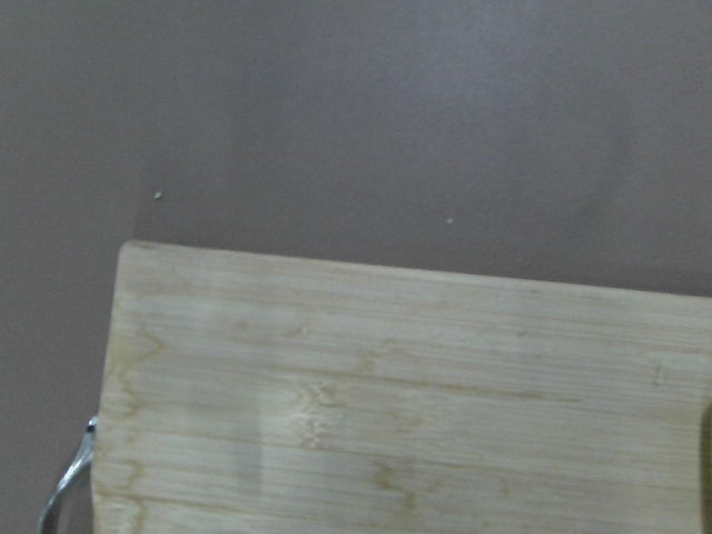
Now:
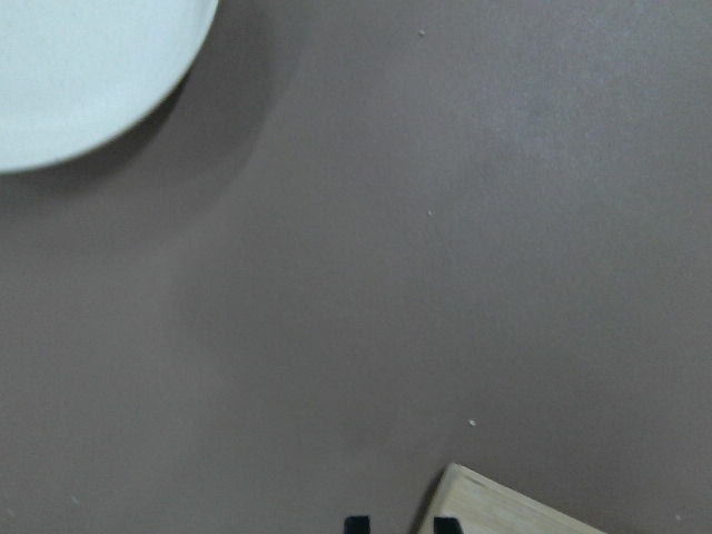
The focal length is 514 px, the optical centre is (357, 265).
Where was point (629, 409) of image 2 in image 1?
[349, 116]
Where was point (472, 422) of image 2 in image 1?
[157, 194]
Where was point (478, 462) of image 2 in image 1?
[182, 238]
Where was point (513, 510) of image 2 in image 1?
[206, 264]
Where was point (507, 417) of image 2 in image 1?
[202, 175]
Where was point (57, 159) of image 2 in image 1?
out of view
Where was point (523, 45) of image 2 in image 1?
out of view
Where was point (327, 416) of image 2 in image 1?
out of view
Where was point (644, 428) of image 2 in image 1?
[375, 131]
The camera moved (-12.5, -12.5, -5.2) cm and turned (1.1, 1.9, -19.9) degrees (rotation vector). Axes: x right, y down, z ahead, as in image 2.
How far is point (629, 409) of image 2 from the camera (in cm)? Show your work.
In image 1: (349, 116)
Lens distortion: small
Without the rotation = (349, 116) rotated by (-1.1, -1.9, 19.9) degrees = (382, 130)
Shift in y = 130 - 409 = -279 px
Pixels from centre = 130 - 265 = -135 px
Depth = (focal length * move down - pixels from centre * move ahead) / shift = (514 * (-12.5) - (-135) * (-5.2)) / (-279) = (-6425 - 702) / (-279) = -7127 / (-279) = 25.5 cm
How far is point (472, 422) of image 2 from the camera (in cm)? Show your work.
In image 1: (157, 194)
Lens distortion: small
Without the rotation = (157, 194) rotated by (-1.1, -1.9, 19.9) degrees = (173, 136)
Shift in x = 173 - 472 = -299 px
Pixels from centre = 173 - 357 = -184 px
Depth = (focal length * move right - pixels from centre * move ahead) / shift = (514 * (-12.5) - (-184) * (-5.2)) / (-299) = (-6425 - 956.8) / (-299) = -7381.8 / (-299) = 24.7 cm
